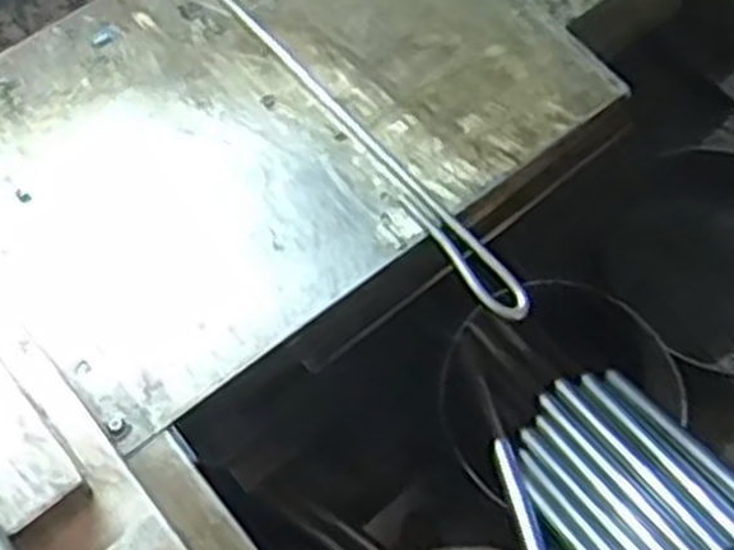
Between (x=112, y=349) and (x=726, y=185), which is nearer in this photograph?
(x=112, y=349)

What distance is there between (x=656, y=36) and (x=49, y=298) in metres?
0.626

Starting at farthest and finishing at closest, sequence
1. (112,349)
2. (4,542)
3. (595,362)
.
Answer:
(595,362) > (112,349) > (4,542)

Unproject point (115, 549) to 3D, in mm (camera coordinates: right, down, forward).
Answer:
(-121, 132, 476)

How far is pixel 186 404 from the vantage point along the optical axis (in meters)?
0.573

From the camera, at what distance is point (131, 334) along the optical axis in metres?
0.584

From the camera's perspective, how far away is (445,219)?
636mm

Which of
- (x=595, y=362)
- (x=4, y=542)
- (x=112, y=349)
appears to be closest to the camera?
(x=4, y=542)

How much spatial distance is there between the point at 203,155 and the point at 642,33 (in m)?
0.487

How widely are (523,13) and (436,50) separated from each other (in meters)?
0.073

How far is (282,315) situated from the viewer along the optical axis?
0.600 metres

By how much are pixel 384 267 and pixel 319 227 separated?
4.9 cm

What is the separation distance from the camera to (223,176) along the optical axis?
640 millimetres

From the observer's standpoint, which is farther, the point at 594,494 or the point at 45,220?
the point at 594,494

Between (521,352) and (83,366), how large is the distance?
1.138 feet

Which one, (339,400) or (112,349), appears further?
(339,400)

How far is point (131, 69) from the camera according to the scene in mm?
671

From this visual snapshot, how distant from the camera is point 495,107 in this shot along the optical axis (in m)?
0.682

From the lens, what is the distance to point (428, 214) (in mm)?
638

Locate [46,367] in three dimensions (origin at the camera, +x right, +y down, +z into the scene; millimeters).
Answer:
(-168, 49, 513)

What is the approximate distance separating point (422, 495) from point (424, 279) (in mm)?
246

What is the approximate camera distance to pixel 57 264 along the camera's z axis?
23.64 inches

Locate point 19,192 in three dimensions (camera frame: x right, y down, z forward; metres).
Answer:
(-0.221, -0.052, 0.621)
